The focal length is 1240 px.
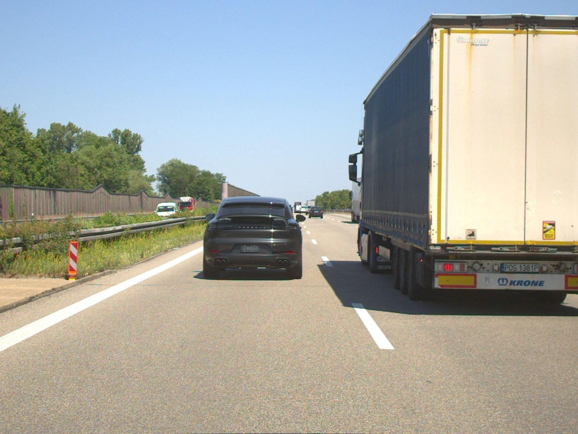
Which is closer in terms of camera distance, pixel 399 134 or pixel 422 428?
pixel 422 428

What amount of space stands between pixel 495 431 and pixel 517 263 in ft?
29.8

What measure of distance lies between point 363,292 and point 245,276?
15.6 ft

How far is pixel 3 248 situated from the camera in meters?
21.9

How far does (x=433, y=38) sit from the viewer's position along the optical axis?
17.6 metres

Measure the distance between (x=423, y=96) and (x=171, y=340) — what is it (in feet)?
23.3

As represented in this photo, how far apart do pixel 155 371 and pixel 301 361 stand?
158 centimetres

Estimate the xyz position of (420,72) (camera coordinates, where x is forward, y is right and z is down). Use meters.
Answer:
(19.42, 2.06, -2.25)

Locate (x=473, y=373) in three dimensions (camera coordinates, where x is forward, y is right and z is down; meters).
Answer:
(10.96, 1.63, 1.37)

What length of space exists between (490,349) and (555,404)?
3406mm

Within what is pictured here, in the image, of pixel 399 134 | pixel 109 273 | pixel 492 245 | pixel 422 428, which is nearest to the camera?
pixel 422 428

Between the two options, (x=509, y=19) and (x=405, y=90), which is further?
(x=405, y=90)

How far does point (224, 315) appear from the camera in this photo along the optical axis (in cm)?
1627

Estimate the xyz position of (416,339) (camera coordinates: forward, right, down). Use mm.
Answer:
(13746, 1410, 1341)

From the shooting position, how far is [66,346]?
41.8ft

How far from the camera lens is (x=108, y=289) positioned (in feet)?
67.4

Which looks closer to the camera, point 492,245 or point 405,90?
point 492,245

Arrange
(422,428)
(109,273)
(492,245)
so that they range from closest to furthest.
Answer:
(422,428)
(492,245)
(109,273)

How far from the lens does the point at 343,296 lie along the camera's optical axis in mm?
20064

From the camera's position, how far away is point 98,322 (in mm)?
15208

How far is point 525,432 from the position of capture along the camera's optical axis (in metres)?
8.28

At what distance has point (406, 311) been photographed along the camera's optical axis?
56.7 ft

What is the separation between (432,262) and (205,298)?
373cm
